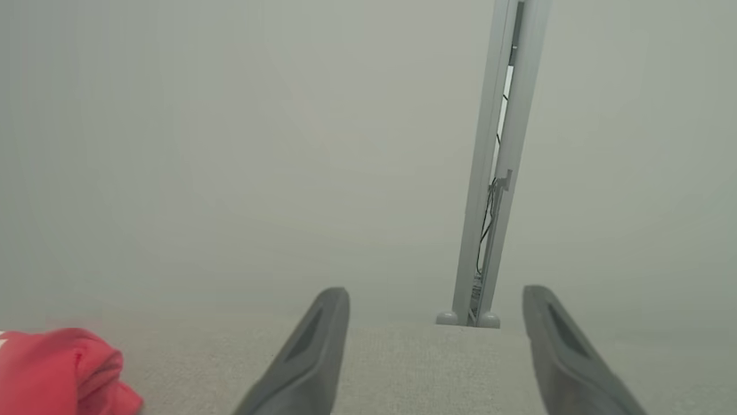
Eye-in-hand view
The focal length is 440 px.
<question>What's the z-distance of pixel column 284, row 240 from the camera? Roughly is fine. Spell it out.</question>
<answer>seventy-two centimetres</answer>
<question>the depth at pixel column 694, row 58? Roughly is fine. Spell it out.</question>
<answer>fifty-seven centimetres</answer>
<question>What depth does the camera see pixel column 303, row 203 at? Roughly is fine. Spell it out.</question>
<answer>seventy centimetres</answer>
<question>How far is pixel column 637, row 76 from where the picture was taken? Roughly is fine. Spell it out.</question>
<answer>fifty-nine centimetres</answer>
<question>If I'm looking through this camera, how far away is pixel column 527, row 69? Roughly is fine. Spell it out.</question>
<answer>sixty-two centimetres</answer>
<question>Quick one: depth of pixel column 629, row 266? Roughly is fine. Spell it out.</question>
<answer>sixty-five centimetres</answer>
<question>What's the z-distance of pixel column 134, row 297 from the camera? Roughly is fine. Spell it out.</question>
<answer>seventy-eight centimetres</answer>
